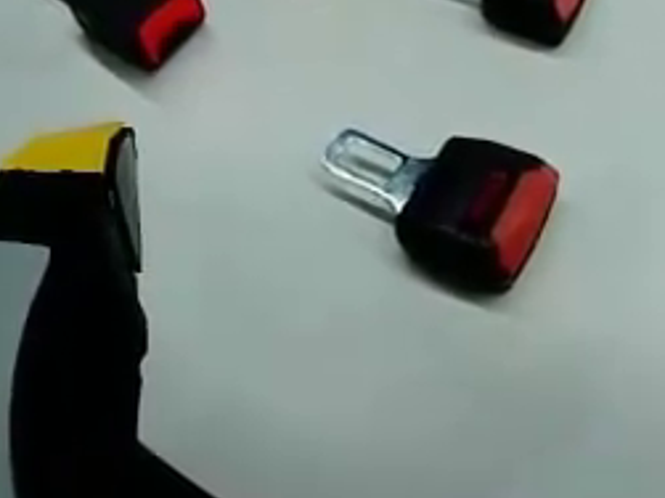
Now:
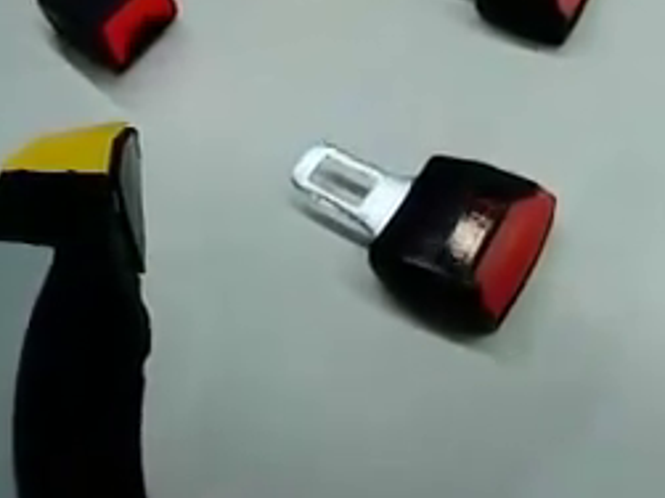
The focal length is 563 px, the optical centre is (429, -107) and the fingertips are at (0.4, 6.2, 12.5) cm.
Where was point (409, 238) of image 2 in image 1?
[430, 209]
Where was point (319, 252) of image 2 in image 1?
[346, 228]
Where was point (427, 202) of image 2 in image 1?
[446, 178]
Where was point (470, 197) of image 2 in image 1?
[484, 171]
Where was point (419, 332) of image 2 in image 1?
[439, 295]
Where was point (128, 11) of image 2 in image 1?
[161, 15]
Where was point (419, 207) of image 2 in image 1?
[439, 183]
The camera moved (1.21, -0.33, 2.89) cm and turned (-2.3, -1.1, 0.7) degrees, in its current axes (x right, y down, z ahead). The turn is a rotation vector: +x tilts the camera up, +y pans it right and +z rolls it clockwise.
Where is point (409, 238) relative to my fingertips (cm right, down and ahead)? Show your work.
In image 1: (430, 209)
Lens distortion: too large to triangulate
Depth ≈ 14.8 cm
Right of the camera ≈ -0.6 cm
Down from the camera ≈ 10.5 cm
Offset = (right, down, depth) − fingertips = (-0.6, 10.5, 14.8) − (0.4, 6.2, 12.5) = (-1.0, 4.3, 2.3) cm
Would the fingertips close on that exact spot? no
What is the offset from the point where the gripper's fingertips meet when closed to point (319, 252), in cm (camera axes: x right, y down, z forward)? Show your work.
In image 1: (346, 228)
Lens distortion: too large to triangulate
Depth ≈ 16.7 cm
Right of the camera ≈ -3.9 cm
Down from the camera ≈ 12.8 cm
Offset = (right, down, depth) − fingertips = (-3.9, 12.8, 16.7) − (0.4, 6.2, 12.5) = (-4.3, 6.6, 4.2) cm
Would the fingertips close on that exact spot? no
